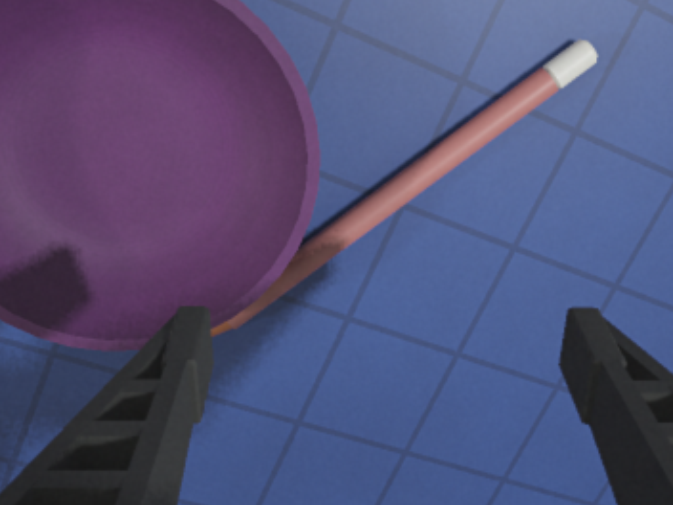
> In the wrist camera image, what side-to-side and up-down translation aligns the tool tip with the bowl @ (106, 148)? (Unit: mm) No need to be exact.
Left 66 mm, up 14 mm.
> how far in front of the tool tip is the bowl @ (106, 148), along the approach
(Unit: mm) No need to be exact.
Approx. 61 mm.
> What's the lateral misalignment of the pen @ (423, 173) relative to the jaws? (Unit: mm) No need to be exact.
Right 13 mm.
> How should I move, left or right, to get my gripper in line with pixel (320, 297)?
Left.
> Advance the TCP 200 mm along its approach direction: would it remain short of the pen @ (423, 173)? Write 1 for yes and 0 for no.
0
